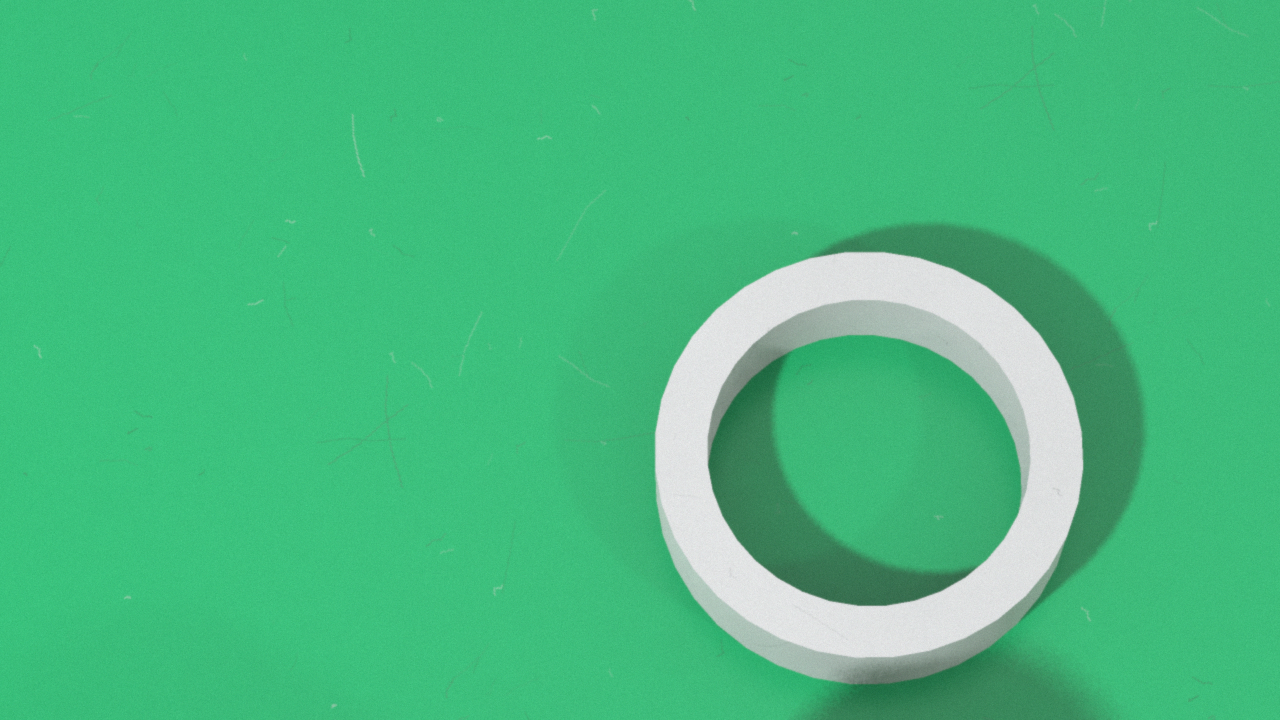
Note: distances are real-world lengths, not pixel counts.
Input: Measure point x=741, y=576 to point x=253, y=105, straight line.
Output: The distance is about 0.180 m.
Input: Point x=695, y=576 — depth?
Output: The camera is 0.814 m from point x=695, y=576.
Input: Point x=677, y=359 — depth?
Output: Looks like 0.853 m.
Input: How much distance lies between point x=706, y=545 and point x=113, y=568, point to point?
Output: Close to 0.144 m.
